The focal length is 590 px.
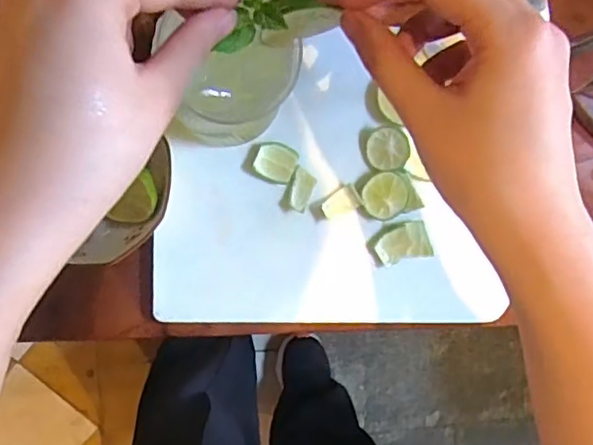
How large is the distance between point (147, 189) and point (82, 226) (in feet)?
0.639

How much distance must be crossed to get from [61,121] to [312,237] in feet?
0.896

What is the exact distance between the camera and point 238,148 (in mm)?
418

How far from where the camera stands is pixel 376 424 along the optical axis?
4.131ft

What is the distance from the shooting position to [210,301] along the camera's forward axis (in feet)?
1.427

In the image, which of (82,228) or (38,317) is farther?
(38,317)

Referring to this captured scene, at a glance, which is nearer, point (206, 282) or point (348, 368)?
point (206, 282)

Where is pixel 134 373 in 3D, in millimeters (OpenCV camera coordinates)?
(-323, 300, 1168)

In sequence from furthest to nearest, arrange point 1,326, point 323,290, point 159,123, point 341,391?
point 341,391 → point 323,290 → point 159,123 → point 1,326

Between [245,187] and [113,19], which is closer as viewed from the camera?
[113,19]

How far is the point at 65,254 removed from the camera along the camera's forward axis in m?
0.187

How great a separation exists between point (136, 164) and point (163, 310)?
0.246 metres

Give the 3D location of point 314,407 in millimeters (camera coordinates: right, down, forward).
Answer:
(33, 338, 1089)

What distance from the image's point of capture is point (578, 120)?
45.2 cm

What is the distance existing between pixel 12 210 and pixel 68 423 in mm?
1133

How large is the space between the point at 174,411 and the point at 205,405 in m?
0.039

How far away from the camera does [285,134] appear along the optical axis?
0.424m

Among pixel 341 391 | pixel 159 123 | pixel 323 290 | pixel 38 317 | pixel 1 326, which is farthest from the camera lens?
pixel 341 391

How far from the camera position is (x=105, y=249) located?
396 mm

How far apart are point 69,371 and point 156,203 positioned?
896 millimetres

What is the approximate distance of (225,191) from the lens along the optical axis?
1.393 feet

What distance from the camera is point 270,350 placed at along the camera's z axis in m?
1.183

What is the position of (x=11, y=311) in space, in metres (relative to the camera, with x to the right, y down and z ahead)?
(-0.089, 0.028, 0.180)
